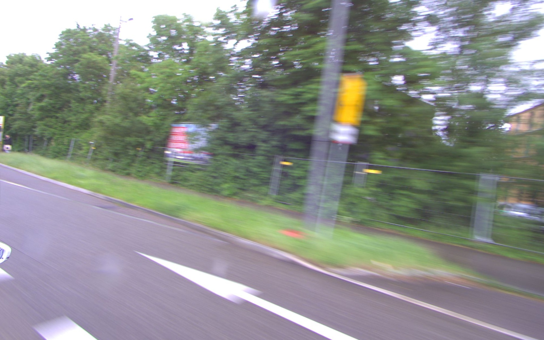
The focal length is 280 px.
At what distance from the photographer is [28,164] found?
14.3m

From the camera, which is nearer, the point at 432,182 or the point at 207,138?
the point at 432,182

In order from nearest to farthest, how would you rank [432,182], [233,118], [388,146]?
1. [432,182]
2. [388,146]
3. [233,118]

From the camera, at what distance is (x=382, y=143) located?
1173cm

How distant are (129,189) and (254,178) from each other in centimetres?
502

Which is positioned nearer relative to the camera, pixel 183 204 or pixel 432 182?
pixel 183 204

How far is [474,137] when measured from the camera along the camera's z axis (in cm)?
980

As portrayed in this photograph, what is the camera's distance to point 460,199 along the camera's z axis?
8.32 m

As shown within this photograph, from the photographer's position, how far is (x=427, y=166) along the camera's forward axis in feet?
33.2

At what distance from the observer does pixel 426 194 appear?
10.6 metres

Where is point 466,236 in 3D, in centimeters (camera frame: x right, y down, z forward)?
(539, 159, 779)

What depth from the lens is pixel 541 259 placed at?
6794 mm

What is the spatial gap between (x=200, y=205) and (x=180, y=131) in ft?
31.2

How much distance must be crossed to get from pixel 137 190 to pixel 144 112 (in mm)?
9400

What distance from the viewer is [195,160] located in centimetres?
1568

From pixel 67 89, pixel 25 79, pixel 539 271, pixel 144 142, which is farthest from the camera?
pixel 25 79

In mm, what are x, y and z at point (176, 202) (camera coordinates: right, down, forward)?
(-2762, 669, 7944)

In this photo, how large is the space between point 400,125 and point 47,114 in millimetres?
29282

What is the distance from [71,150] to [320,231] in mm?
25019

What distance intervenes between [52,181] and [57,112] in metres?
19.2

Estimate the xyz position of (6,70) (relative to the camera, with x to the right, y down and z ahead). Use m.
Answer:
(-34.35, -13.31, 35.98)

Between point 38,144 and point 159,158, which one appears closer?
point 159,158

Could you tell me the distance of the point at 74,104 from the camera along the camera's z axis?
24.3m
